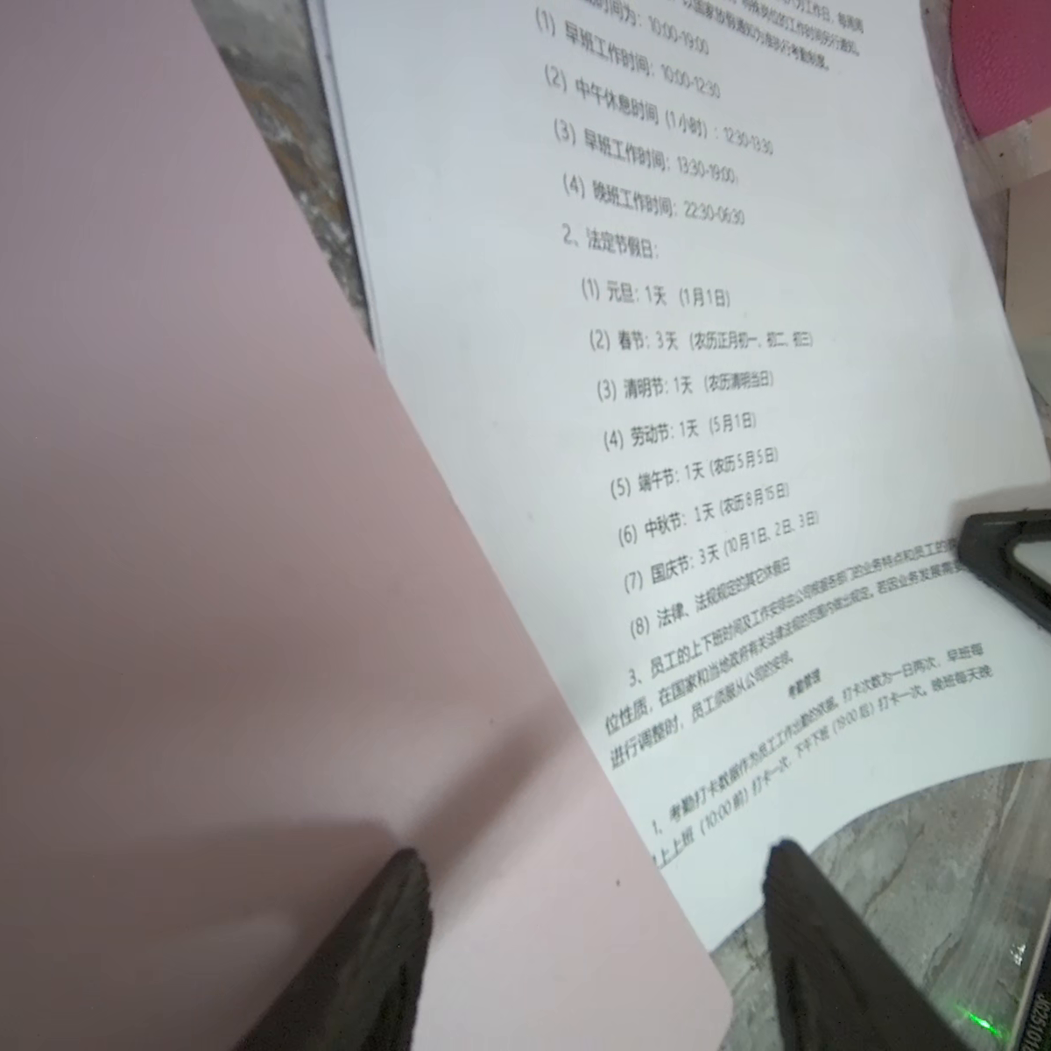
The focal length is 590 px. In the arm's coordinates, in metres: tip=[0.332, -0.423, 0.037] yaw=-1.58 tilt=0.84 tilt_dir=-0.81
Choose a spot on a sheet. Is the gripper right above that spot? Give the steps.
Sheet: at (690, 326)
Where the gripper would land: (521, 843)
Offset right in the picture ≈ 0.046 m
Offset up in the picture ≈ 0.104 m
Picture right, in the arm's axes = (cos(yaw), sin(yaw)) = (cos(-1.58), sin(-1.58)) = (-0.009, -1.000)
Picture up, in the arm's axes = (-sin(yaw), cos(yaw)) = (1.000, -0.009)
Move = offset right * picture right + offset up * picture up = 0.046 * (-0.009, -1.000) + 0.104 * (1.000, -0.009) = (0.104, -0.047) m
Goal = tip + move = (0.332, -0.423) + (0.104, -0.047) = (0.436, -0.470) m
Distance to move = sqrt(0.104^2 + (-0.047)^2) = 0.114 m
Lined up (within 0.02 m)? 0.114 >= 0.02, so no
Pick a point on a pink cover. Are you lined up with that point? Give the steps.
Pink cover: at (1011, 38)
Where the gripper would land: (521, 843)
Offset right in the picture ≈ 0.219 m
Offset up in the picture ≈ 0.260 m
Picture right, in the arm's axes = (cos(yaw), sin(yaw)) = (cos(-1.58), sin(-1.58)) = (-0.009, -1.000)
Picture up, in the arm's axes = (-sin(yaw), cos(yaw)) = (1.000, -0.009)
Move = offset right * picture right + offset up * picture up = 0.219 * (-0.009, -1.000) + 0.260 * (1.000, -0.009) = (0.258, -0.221) m
Goal = tip + move = (0.332, -0.423) + (0.258, -0.221) = (0.590, -0.644) m
Distance to move = sqrt(0.258^2 + (-0.221)^2) = 0.340 m
Lined up (within 0.02 m)? 0.340 >= 0.02, so no
